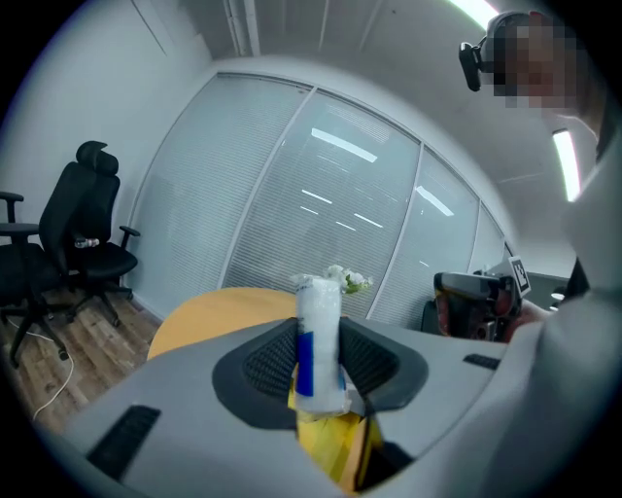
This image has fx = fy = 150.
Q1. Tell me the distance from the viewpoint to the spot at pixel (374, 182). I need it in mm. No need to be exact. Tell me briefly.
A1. The spot at pixel (374, 182) sits 1000 millimetres from the camera.

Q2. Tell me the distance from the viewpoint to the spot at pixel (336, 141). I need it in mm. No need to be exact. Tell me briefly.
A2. The spot at pixel (336, 141) sits 961 millimetres from the camera.

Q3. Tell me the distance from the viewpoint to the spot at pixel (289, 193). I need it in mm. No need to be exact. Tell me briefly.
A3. The spot at pixel (289, 193) sits 952 millimetres from the camera.

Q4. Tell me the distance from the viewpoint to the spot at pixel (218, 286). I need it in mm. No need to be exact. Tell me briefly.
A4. The spot at pixel (218, 286) sits 906 millimetres from the camera.

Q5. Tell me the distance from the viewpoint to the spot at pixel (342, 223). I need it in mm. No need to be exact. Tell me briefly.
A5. The spot at pixel (342, 223) sits 993 millimetres from the camera.

